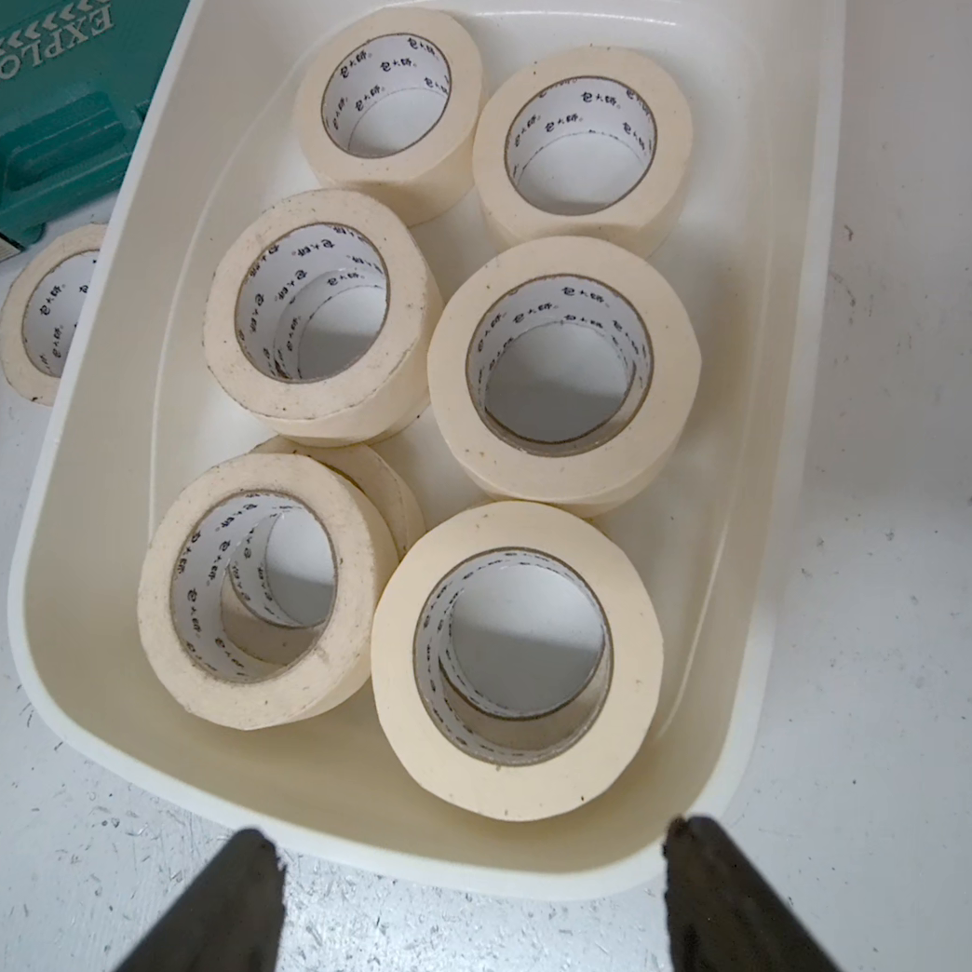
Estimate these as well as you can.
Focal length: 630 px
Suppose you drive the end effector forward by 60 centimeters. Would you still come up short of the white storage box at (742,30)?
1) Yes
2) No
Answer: 2) No
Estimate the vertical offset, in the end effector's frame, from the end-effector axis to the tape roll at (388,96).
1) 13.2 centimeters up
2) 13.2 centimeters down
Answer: 1) 13.2 centimeters up
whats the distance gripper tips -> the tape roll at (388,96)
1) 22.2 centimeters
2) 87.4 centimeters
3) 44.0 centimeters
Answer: 3) 44.0 centimeters
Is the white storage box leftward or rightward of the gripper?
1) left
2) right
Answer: 2) right
